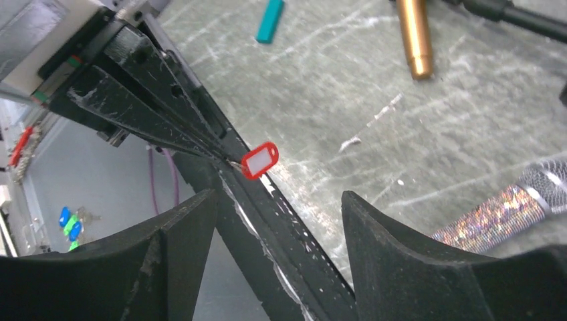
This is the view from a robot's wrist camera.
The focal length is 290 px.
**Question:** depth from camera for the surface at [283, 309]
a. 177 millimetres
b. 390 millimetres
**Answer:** b

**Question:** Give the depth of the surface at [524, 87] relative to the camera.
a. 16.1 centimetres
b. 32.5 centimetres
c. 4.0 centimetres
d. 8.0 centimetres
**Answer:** b

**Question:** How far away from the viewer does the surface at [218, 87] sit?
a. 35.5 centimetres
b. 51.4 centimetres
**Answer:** b

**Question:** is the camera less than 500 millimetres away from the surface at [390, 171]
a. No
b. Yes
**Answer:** b

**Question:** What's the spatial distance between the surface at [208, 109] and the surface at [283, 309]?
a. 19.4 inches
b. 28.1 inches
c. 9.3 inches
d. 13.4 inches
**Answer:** d

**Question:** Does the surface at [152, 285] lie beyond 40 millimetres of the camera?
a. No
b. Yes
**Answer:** b

